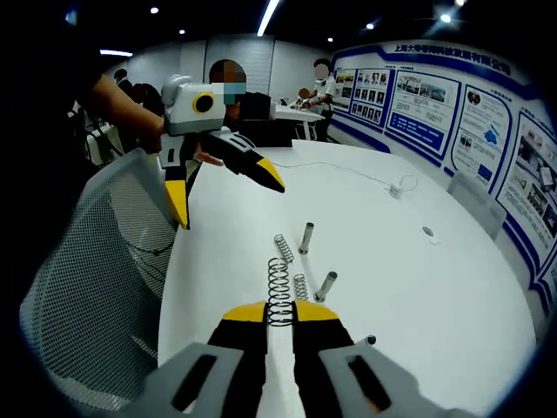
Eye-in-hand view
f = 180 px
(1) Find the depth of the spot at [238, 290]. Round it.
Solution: 23 cm
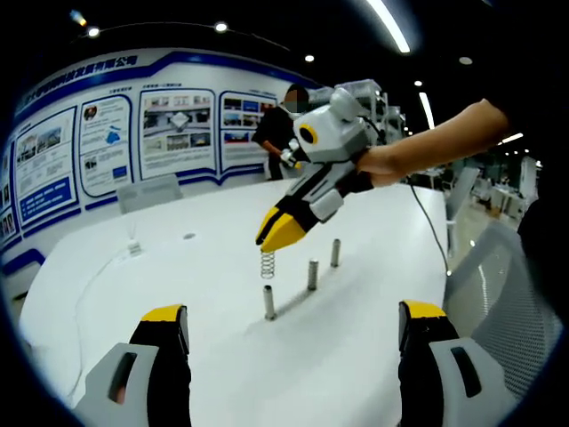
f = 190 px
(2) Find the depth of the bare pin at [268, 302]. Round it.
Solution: 23 cm
